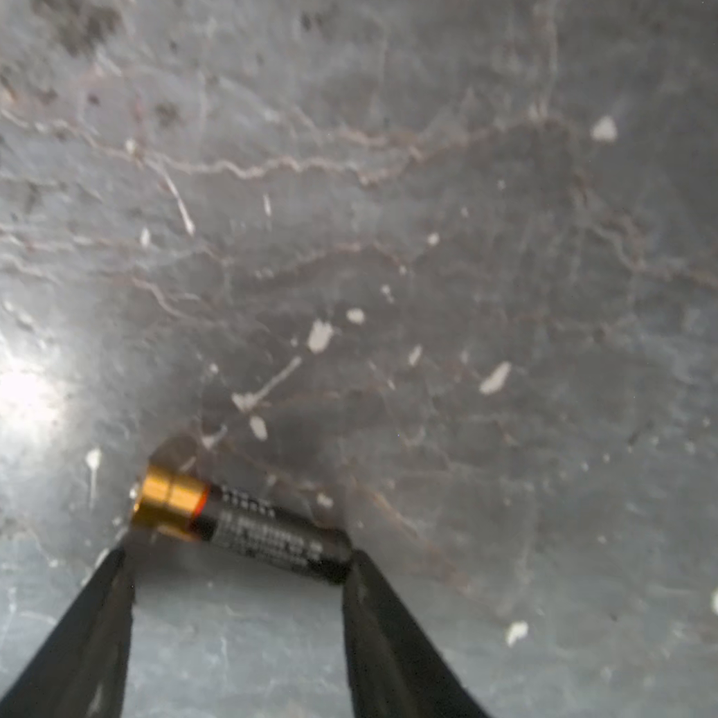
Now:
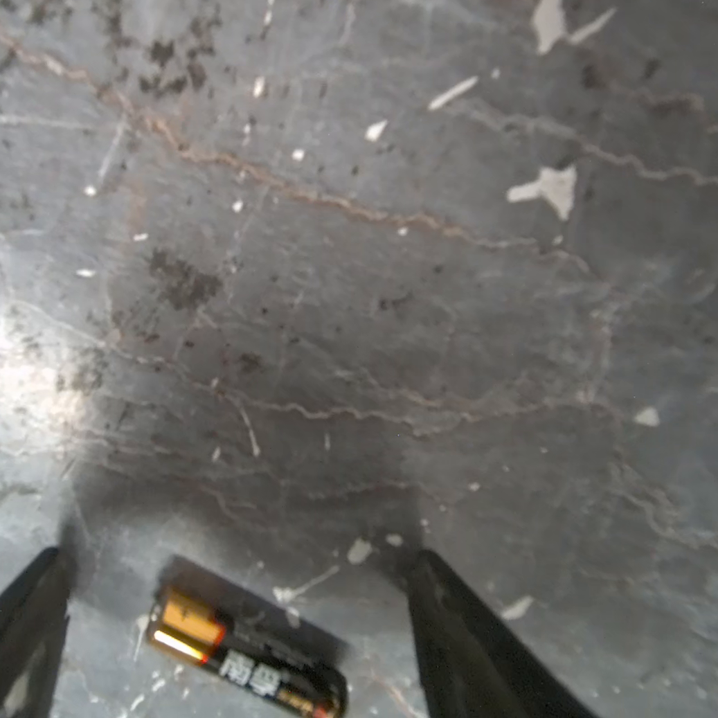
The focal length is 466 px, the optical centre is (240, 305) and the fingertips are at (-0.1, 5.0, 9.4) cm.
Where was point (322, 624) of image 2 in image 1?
[291, 430]
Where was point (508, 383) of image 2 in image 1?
[454, 105]
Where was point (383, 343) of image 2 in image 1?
[312, 72]
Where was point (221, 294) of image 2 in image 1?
[121, 30]
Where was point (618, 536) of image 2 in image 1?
[589, 278]
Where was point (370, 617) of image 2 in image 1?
[341, 413]
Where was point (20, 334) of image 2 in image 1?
out of view
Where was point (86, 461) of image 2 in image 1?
out of view
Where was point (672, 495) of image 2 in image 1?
[639, 220]
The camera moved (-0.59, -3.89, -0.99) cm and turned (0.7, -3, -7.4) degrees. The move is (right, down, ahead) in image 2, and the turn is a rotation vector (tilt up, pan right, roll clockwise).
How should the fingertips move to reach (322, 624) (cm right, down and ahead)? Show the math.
Same point in image 1: (291, 430)
Lens distortion: small
Without the rotation = (291, 430) rotated by (-0.7, 3, 7.4) degrees = (299, 444)
Parallax in y = 444 − 624 = -180 px
Pixels from centre = 444 − 305 = 139 px
Depth = (focal length × move down − pixels from centre × move ahead) / parallax = (466 × (-3.89) − 139 × (-0.99)) / (-180) = (-1812.74 − (-137.61)) / (-180) = -1675.13 / (-180) = 9.3 cm
Right of the camera ≈ 1.7 cm
Down from the camera ≈ 6.0 cm
Offset = (right, down, depth) − fingertips = (1.7, 6.0, 9.3) − (-0.1, 5.0, 9.4) = (1.8, 1.0, -0.1) cm
Between the fingers? yes
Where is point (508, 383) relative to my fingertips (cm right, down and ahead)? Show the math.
Same point in image 1: (454, 105)
Lens distortion: small
Without the rotation = (454, 105) rotated by (-0.7, 3, 7.4) degrees = (508, 138)
Parallax in y = 138 − 383 = -245 px
Pixels from centre = 138 − 305 = -167 px
Depth = (focal length × move down − pixels from centre × move ahead) / parallax = (466 × (-3.89) − (-167) × (-0.99)) / (-245) = (-1812.74 − 165.33) / (-245) = -1978.07 / (-245) = 8.1 cm
Right of the camera = (x − centre x) × depth / focal length = (508 − 240) × 8.1 / 466 = 4.7 cm
Down from the camera = (y − centre y) × depth / focal length = (383 − 305) × 8.1 / 466 = 1.4 cm
Offset = (right, down, depth) − fingertips = (4.7, 1.4, 8.1) − (-0.1, 5.0, 9.4) = (4.8, -3.6, -1.3) cm
Between the fingers? no
